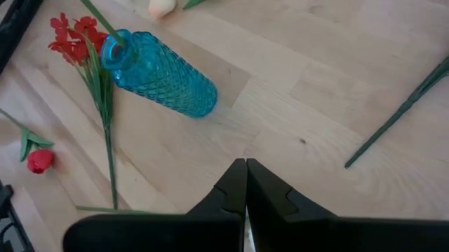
For my lab report, what is the width of the teal vase (centimeters)?
4.8

Longest visible extent of the teal vase (centimeters)?
13.3

Not the pixel distance, the real one: how far is the red flower at (39, 158) from the teal vase at (150, 72) (centimeters)?
32.6

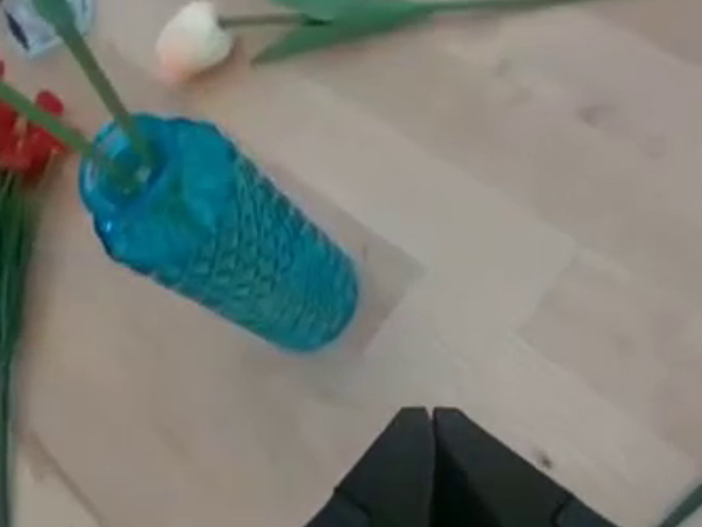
Not the pixel distance, the real one: how far is the teal vase at (205, 228) from the broad green leaf at (355, 26) (centimeters)?
19.0

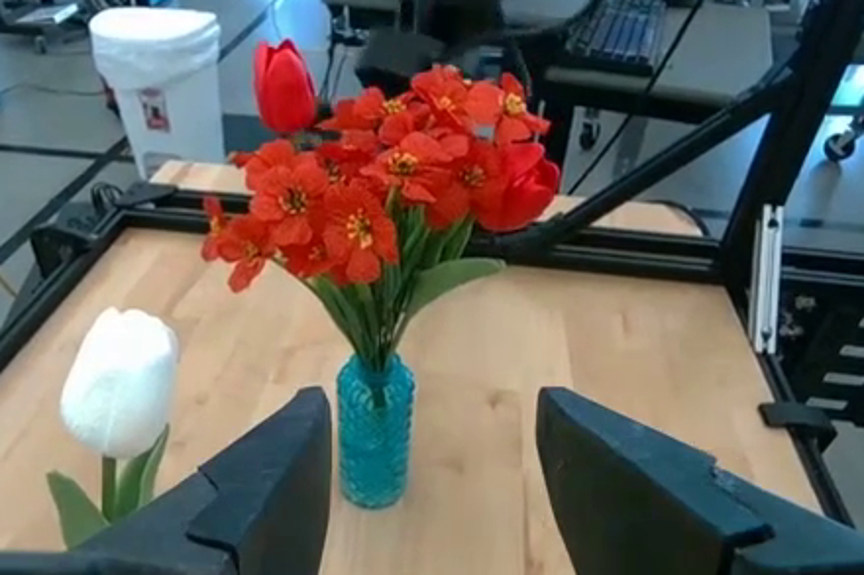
Not the pixel distance, the real one: how far is the red flower at (283, 81) from the blue vase at (376, 393) (centimeters)?
21.0

